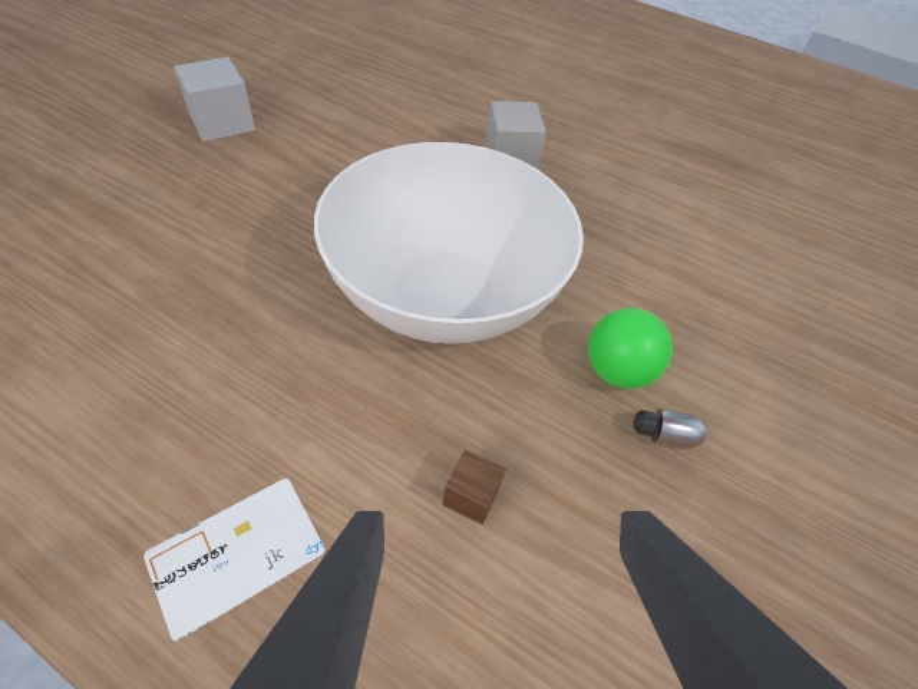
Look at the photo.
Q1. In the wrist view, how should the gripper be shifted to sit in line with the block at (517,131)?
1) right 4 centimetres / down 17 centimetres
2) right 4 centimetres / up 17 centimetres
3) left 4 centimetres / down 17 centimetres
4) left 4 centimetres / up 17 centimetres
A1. 2)

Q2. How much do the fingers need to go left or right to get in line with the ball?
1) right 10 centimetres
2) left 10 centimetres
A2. 1)

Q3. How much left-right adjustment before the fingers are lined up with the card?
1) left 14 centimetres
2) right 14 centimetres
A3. 1)

